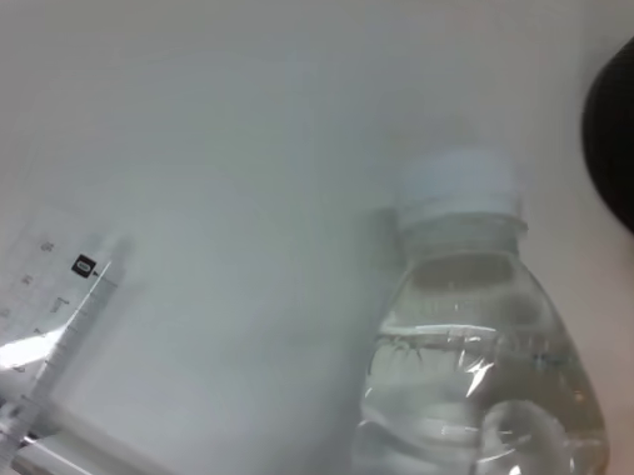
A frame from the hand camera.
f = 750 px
Question: Distance of point (13, 96) from the lens?
A) 320 millimetres B) 218 millimetres
Answer: B

Question: Distance of point (555, 190) from the lens?
A) 536 millimetres B) 352 millimetres C) 231 millimetres D) 817 millimetres
Answer: C

Question: Distance of point (139, 109) from the lens?
A) 347 millimetres B) 222 millimetres
Answer: B

Question: Distance of point (311, 401) from the lens?
A) 367 millimetres B) 205 millimetres C) 659 millimetres D) 1183 millimetres
Answer: B

Question: Distance of point (595, 201) from the lens?
A) 119 millimetres B) 232 millimetres C) 61 millimetres
Answer: B

